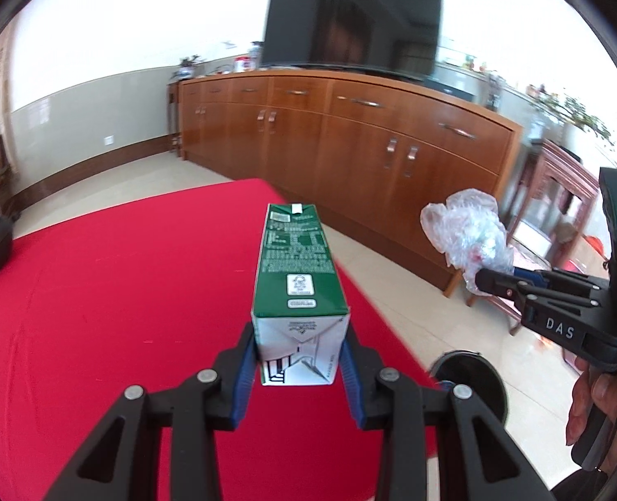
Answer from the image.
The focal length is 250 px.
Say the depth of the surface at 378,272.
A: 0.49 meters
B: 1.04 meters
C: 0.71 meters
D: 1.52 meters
B: 1.04 meters

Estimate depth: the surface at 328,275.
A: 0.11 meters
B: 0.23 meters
A: 0.11 meters

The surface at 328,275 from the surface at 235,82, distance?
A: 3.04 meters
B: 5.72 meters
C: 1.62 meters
C: 1.62 meters

